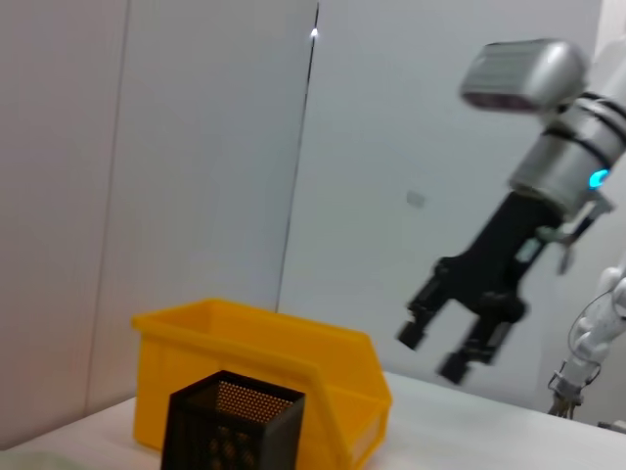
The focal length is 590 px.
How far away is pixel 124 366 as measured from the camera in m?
0.649

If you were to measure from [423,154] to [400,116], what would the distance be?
0.217ft

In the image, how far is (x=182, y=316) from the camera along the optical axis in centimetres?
59.8

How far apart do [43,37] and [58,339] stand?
10.47 inches

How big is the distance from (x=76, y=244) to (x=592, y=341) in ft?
5.621

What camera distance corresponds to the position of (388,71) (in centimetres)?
88.4

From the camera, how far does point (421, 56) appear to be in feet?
2.845

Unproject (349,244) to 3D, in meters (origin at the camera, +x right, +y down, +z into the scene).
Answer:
(0.067, 0.010, 0.918)

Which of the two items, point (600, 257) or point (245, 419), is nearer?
point (245, 419)

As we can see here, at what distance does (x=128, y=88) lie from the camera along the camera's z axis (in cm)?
58.3

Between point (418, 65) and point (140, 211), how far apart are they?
47.0cm

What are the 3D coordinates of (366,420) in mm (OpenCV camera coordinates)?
(53, 161, 528)

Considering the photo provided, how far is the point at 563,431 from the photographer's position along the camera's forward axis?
2.441ft

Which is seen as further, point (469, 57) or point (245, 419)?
point (469, 57)

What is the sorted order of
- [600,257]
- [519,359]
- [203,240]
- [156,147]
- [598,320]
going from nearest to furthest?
[156,147] → [203,240] → [519,359] → [598,320] → [600,257]

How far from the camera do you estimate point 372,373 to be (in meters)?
0.589

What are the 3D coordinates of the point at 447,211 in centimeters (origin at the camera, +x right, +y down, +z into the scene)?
(20.4, -3.9, 86.6)

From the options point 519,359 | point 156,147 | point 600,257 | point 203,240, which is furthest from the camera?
point 600,257

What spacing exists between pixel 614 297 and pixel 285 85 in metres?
1.382

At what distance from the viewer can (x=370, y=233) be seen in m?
0.906

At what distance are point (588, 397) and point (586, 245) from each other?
58.0 centimetres

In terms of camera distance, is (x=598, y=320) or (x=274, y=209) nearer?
(x=274, y=209)

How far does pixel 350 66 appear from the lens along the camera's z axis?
0.902 metres
